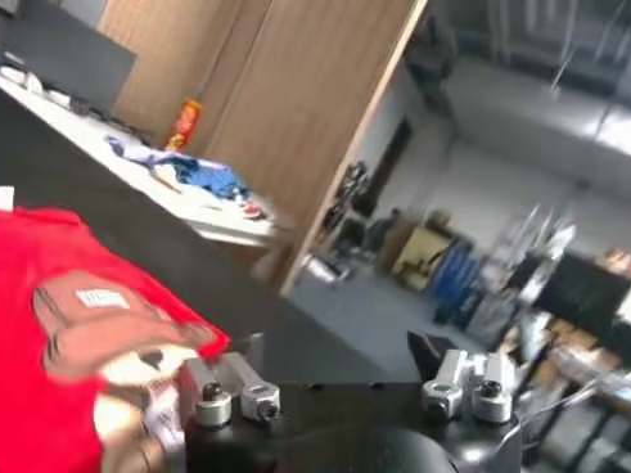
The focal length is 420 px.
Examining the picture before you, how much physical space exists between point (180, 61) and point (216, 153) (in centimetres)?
61.9

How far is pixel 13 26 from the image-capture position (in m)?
1.345

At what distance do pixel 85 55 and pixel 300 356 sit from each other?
145.0 cm

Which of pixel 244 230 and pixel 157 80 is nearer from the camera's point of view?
pixel 244 230

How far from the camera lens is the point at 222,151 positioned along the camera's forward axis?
1618 mm

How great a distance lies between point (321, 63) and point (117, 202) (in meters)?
0.998

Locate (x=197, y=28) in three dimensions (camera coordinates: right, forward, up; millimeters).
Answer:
(-534, 1922, 937)

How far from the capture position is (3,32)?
4.438ft

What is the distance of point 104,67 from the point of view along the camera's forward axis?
1.433 meters

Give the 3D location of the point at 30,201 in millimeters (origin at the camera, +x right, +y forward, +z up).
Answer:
(-385, 570, 48)

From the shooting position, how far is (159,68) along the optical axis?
1.912m

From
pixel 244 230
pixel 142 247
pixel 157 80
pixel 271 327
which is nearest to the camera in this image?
pixel 271 327

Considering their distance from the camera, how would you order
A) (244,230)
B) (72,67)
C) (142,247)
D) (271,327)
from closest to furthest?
(271,327) < (142,247) < (244,230) < (72,67)

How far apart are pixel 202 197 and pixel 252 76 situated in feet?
2.548

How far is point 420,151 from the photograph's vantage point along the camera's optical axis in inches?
189.23

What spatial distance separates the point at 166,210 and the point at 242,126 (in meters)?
0.933

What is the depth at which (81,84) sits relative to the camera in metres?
1.427

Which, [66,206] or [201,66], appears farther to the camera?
[201,66]

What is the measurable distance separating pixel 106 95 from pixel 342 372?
4.745 feet

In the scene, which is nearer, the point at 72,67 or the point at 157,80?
the point at 72,67

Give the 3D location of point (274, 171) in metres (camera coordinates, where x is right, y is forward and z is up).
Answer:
(-0.151, 1.566, 0.238)

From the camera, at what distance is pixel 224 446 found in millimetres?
136

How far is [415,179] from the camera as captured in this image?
189.46 inches
